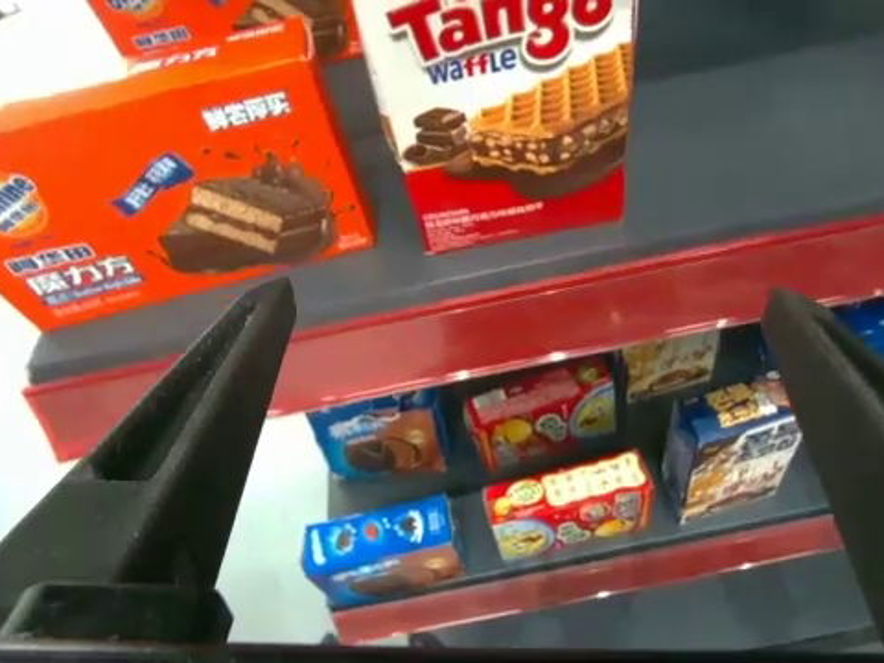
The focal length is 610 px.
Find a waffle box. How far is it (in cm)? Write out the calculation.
Position in the image: (505, 107)
Edges: (383, 126), (628, 126)
Size in pixels = 628 - 383 = 245 px
Physical size: about 10.0 cm
Depth = focal length * physical size / size in pixels = 610 * 10.0 / 245 = 24.9 cm
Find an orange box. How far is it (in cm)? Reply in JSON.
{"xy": [140, 170], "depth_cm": 24.7}
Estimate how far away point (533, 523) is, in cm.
54.5
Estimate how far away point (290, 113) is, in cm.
23.8
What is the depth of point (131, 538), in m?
0.071
